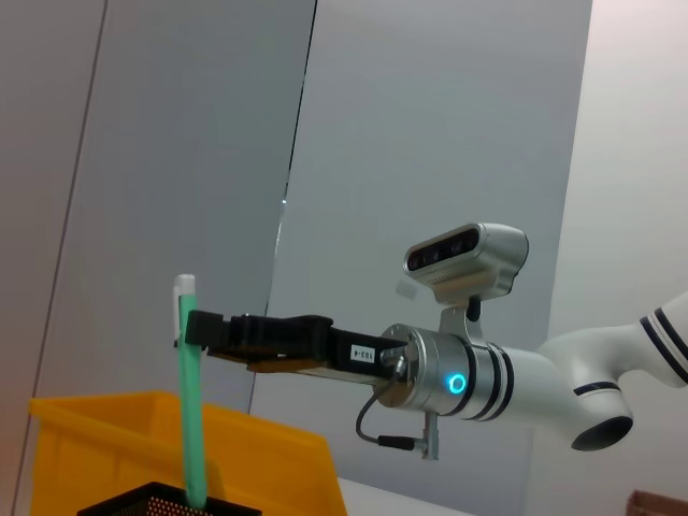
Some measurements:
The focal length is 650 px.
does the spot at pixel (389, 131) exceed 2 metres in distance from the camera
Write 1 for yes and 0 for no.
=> 0
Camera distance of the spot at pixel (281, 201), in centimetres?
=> Somewhere near 96 centimetres.
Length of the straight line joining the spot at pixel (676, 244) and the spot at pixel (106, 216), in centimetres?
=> roughly 244 centimetres
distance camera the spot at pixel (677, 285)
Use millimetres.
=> Roughly 2528 millimetres.
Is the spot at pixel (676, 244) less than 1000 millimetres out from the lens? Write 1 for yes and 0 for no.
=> 0
